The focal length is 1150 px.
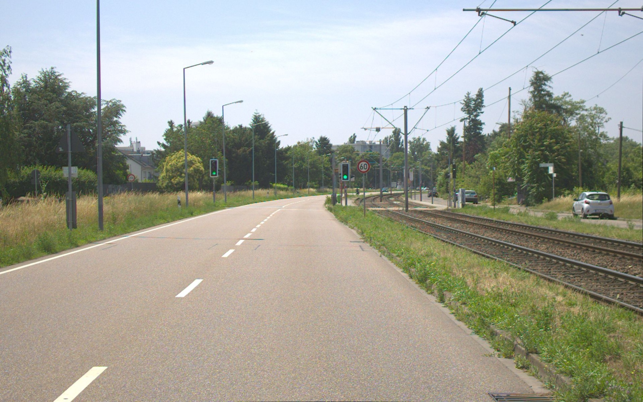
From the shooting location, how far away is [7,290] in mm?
17152

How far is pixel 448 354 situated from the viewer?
10813mm

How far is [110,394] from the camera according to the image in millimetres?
8511

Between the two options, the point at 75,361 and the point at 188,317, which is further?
the point at 188,317

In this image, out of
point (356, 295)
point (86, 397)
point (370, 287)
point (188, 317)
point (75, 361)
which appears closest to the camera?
point (86, 397)

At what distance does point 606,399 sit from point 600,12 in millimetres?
21059

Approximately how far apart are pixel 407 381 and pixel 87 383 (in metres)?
2.52

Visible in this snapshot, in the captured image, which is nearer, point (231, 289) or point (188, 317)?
point (188, 317)

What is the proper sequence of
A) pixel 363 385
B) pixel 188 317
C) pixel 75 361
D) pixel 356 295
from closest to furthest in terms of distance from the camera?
pixel 363 385, pixel 75 361, pixel 188 317, pixel 356 295

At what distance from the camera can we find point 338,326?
12703mm

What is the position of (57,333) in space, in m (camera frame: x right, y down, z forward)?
(-2.72, 1.42, 11.94)

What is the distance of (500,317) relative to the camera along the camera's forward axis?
11737 millimetres

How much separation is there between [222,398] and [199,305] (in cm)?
651

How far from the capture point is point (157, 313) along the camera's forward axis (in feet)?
45.6

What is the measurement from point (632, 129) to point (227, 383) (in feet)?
220

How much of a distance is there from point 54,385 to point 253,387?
154 centimetres

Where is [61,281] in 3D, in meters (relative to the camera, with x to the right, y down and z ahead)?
(-4.15, 1.36, 18.46)

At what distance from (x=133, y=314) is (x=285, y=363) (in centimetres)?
434

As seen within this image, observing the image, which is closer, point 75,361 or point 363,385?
point 363,385

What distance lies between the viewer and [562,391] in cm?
842

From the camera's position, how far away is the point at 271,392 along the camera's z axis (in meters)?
8.53

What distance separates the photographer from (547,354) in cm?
950

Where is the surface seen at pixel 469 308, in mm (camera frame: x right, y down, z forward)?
(1771, 1306, 13560)
